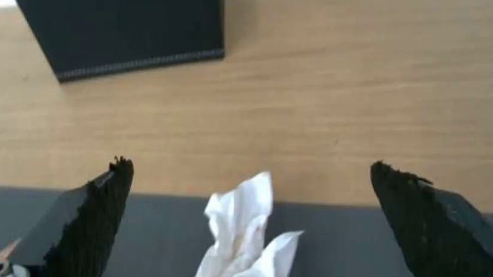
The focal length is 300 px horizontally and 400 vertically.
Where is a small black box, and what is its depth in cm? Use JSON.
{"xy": [103, 12], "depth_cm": 29.2}
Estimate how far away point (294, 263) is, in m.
0.210
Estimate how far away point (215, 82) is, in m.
0.314
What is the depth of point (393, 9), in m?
0.347
